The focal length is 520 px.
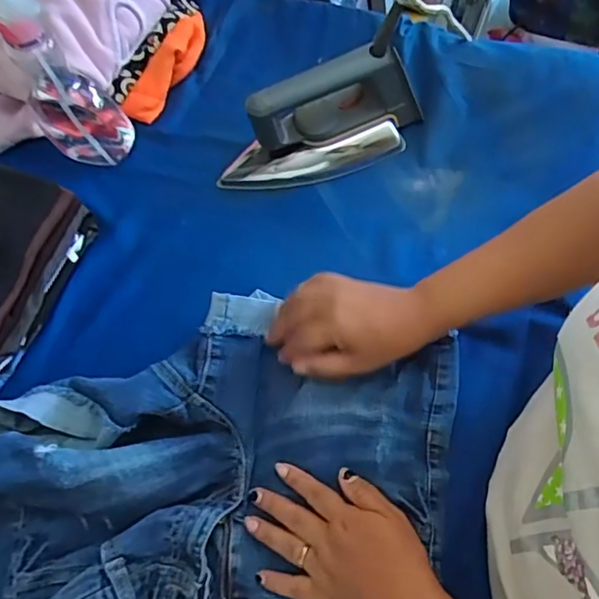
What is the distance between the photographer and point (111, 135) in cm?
63.4

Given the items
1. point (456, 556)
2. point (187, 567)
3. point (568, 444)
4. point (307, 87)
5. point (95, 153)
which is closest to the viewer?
point (568, 444)

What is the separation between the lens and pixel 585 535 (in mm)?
198

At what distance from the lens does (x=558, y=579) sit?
259 mm

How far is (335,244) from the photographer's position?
55.9 cm

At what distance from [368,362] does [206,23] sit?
0.503 m

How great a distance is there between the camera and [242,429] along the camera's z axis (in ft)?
1.539

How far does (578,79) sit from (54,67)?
532mm

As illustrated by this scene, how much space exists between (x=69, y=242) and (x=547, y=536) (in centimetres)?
51.8

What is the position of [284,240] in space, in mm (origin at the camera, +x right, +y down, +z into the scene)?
(-7, -59, 572)

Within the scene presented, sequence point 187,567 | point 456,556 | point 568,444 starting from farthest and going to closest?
point 187,567
point 456,556
point 568,444

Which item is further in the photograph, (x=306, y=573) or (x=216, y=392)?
(x=216, y=392)

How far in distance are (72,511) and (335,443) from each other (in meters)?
0.215

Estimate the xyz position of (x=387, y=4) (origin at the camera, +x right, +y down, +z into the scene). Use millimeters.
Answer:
(142, -431, 789)

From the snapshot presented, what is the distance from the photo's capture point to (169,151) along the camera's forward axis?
2.126ft

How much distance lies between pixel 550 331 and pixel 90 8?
578 mm

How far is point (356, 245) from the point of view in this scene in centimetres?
55.2

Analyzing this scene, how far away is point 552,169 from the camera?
51.8 centimetres

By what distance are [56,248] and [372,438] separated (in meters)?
0.349

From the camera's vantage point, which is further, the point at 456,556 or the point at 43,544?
the point at 43,544

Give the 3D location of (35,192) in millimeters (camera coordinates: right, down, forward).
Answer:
(-232, -95, 558)

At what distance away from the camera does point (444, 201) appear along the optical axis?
0.552 m

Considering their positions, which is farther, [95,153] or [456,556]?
[95,153]
